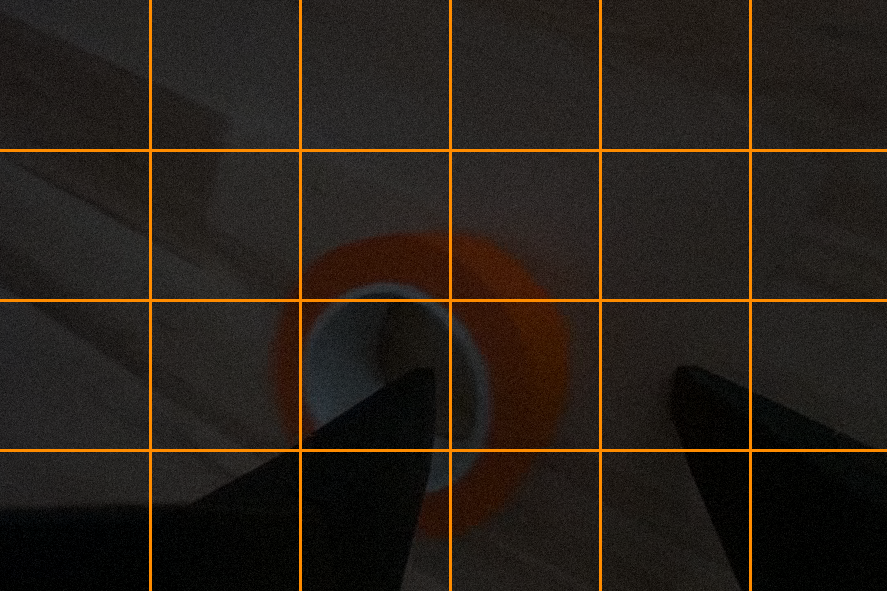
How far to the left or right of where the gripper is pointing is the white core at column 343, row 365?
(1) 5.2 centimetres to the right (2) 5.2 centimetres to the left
2
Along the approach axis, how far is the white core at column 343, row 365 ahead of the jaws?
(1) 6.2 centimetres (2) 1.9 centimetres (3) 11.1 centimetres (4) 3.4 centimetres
2
